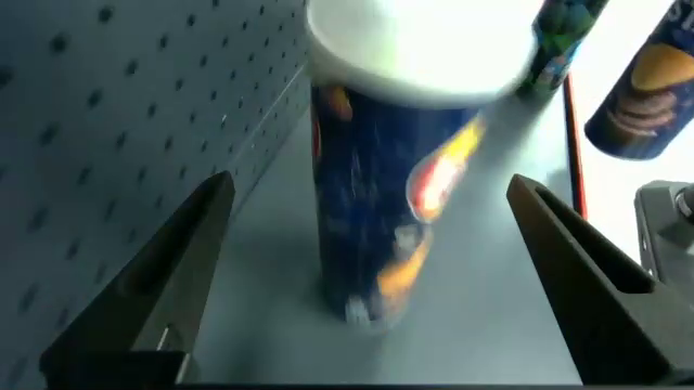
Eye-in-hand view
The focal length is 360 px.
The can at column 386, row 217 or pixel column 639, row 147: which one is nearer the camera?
the can at column 386, row 217
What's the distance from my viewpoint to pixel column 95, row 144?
6.7 in
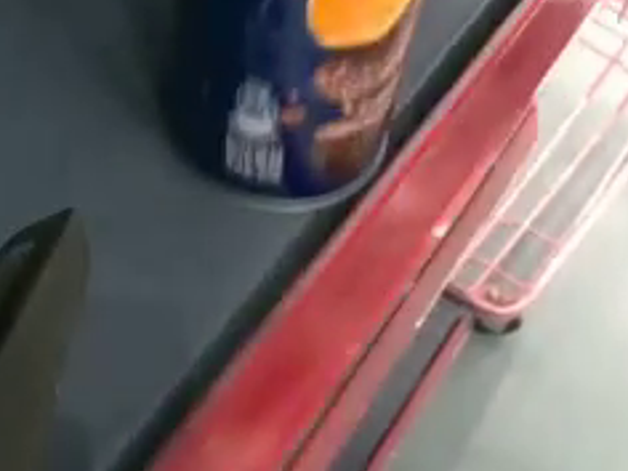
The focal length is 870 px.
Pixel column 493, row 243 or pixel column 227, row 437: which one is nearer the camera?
pixel column 227, row 437
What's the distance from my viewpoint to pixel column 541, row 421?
51.5 in
